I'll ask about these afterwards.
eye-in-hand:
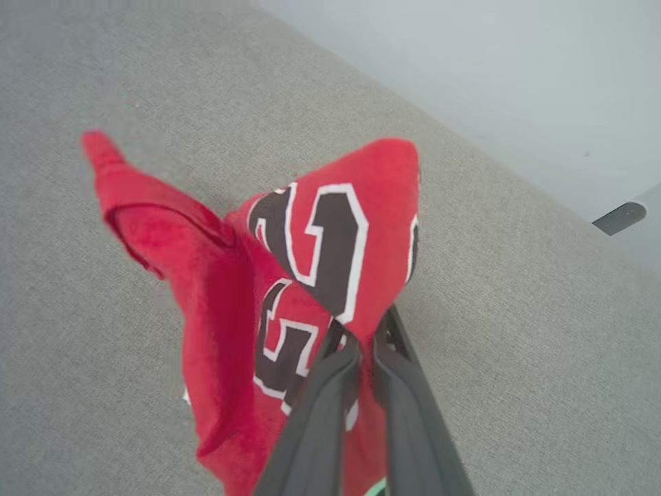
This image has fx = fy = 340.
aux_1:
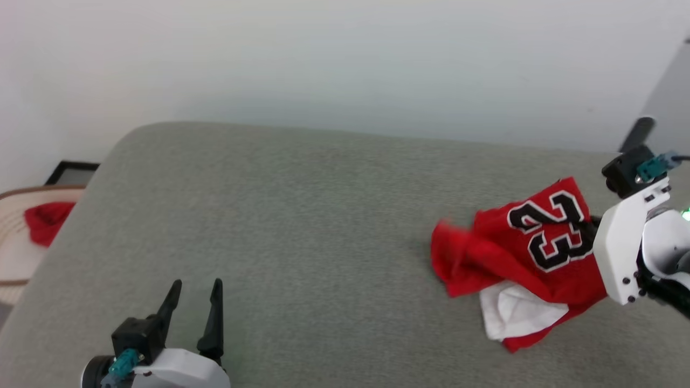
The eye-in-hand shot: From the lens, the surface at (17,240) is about 27.0 centimetres away.
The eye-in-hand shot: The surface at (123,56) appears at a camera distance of 33.6 centimetres.
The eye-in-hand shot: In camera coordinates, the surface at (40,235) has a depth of 27.1 centimetres.
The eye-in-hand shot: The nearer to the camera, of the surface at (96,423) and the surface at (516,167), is the surface at (96,423).
